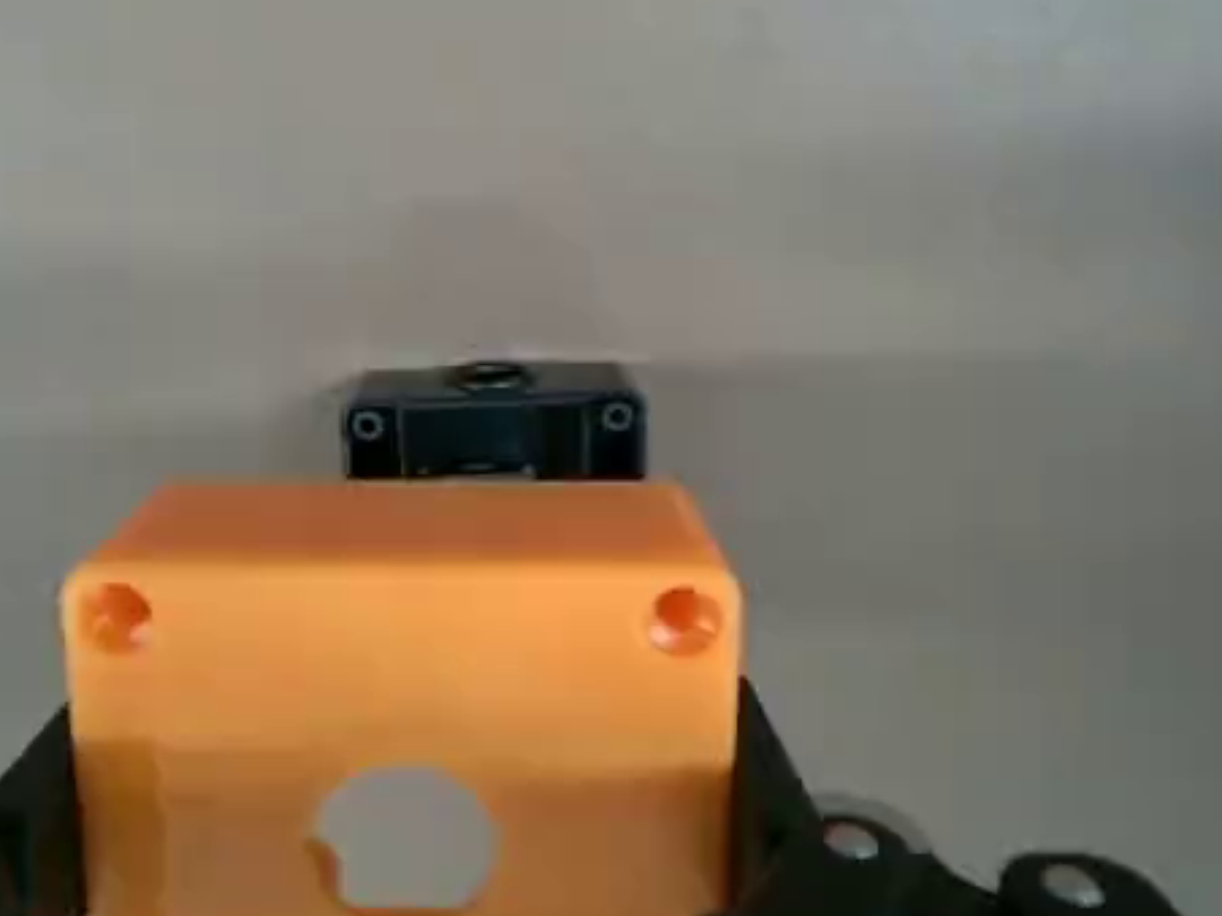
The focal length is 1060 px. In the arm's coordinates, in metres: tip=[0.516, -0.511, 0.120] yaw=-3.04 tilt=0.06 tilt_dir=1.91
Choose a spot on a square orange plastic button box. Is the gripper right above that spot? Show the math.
Square orange plastic button box: pixel (402, 719)
Where the gripper would land: (450, 466)
Error right in the picture ~ 0.000 m
Error up in the picture ~ 0.018 m (measured in the arm's xy plane; from this camera angle, the point appears below the landing spot)
Picture right, in the arm's axes = (cos(yaw), sin(yaw)) = (cos(-3.04), sin(-3.04)) = (-0.995, -0.101)
Picture up, in the arm's axes = (-sin(yaw), cos(yaw)) = (0.101, -0.995)
Move = error right * picture right + error up * picture up = 0.000 * (-0.995, -0.101) + 0.018 * (0.101, -0.995) = (0.002, -0.018) m
Goal = tip + move = (0.516, -0.511) + (0.002, -0.018) = (0.518, -0.529) m
Length of the move = sqrt(0.002**2 + (-0.018)**2) = 0.018 m
Lined up (within 0.02 m)? 0.018 < 0.02, so yes
